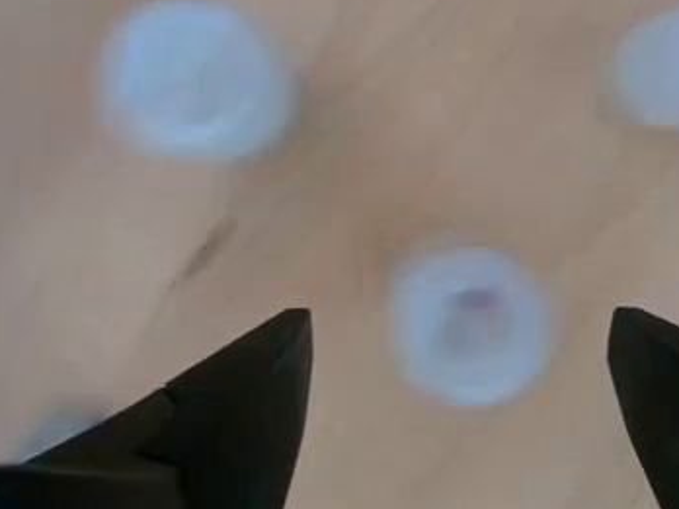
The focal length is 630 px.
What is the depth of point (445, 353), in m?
0.20
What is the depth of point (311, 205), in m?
0.19
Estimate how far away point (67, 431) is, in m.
0.19
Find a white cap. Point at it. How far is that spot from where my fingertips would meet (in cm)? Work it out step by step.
Where the fingertips would meet: at (458, 344), depth: about 11.0 cm
White cap: at (196, 80), depth: about 12.4 cm
Ahead = object depth - fingertip depth = 12.4 - 11.0 = 1.4 cm
Right of the fingertips: about -5.0 cm
Down from the fingertips: about -4.9 cm
Total distance = sqrt(ahead^2 + right^2 + down^2) = sqrt(1.4^2 + (-5.0)^2 + (-4.9)^2) = 7.1 cm
